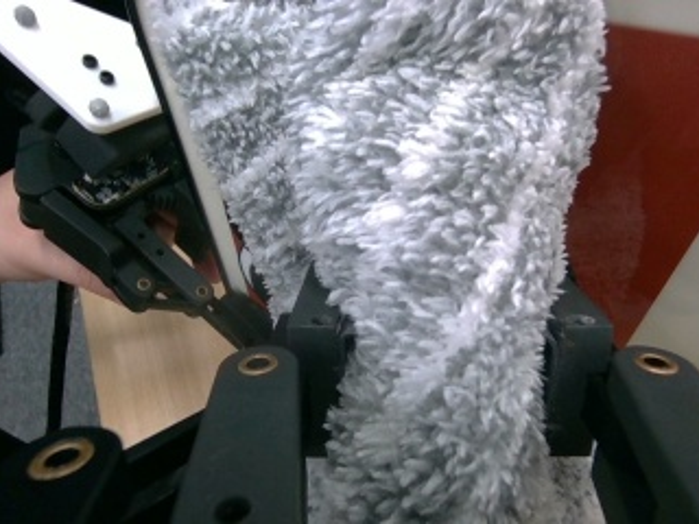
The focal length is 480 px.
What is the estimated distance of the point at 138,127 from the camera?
0.650ft

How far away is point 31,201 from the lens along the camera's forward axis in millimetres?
192

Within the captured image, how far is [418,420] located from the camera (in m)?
0.074

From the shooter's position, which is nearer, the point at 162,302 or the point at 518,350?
the point at 518,350

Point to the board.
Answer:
(680, 164)

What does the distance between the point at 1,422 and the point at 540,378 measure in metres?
1.371

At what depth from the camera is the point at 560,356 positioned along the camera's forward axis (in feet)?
0.244

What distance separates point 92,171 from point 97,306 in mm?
274

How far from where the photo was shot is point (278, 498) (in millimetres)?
49

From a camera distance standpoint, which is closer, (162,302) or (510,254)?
(510,254)

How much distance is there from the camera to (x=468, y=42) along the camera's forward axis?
73 mm

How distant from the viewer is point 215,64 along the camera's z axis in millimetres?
89

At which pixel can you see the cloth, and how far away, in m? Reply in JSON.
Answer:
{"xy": [420, 219], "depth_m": 0.075}

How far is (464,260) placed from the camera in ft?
0.242

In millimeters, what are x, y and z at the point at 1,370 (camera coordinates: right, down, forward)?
(-824, 257, 1197)

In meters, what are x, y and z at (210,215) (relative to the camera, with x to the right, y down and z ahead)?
(-0.053, -0.018, 0.188)

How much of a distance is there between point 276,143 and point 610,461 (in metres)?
0.077

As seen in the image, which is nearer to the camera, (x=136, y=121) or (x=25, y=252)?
(x=136, y=121)

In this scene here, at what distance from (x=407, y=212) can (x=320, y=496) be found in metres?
0.050
